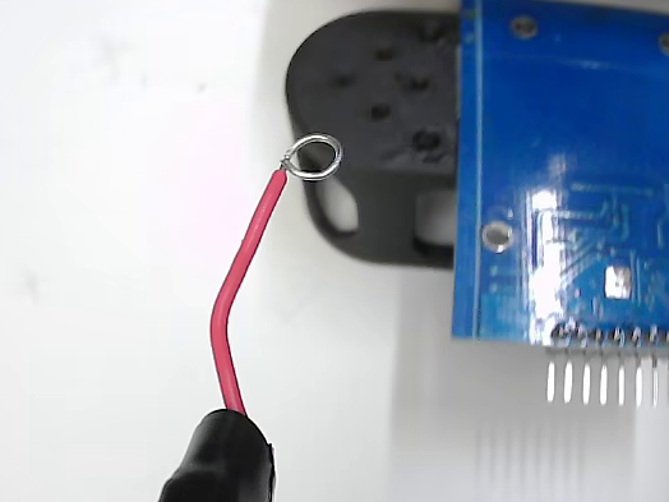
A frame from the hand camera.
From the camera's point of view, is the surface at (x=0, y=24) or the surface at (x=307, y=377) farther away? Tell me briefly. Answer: The surface at (x=0, y=24) is further away.
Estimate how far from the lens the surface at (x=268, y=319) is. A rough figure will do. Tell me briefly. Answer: It's about 32 centimetres away.
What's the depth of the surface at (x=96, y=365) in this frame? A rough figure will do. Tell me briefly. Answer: 32 centimetres from the camera.
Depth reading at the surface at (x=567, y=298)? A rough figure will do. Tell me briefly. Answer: Close to 24 centimetres.
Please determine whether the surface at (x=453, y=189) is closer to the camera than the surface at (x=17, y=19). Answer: Yes.
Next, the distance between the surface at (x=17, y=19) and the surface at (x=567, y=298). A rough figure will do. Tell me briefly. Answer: 30 centimetres or so.
